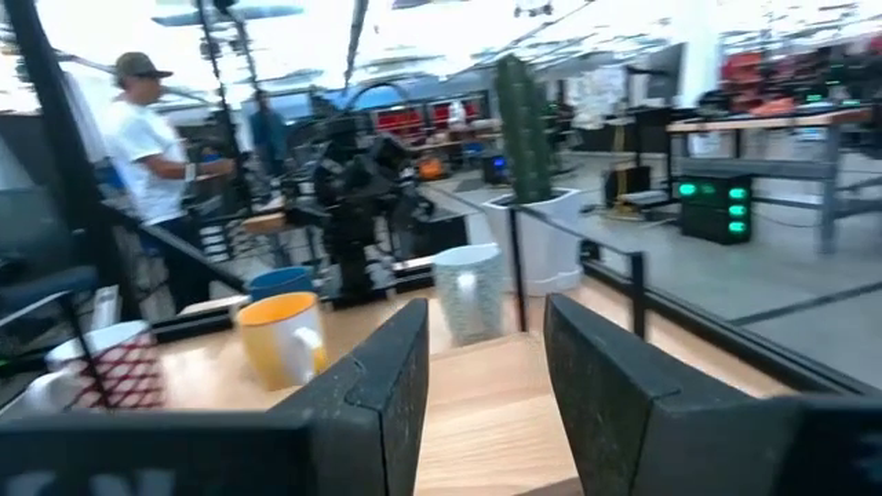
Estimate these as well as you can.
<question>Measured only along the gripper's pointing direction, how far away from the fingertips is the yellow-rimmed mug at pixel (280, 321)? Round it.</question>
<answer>0.31 m.</answer>
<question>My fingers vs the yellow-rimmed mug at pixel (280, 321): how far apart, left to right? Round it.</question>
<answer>0.18 m to the left.</answer>
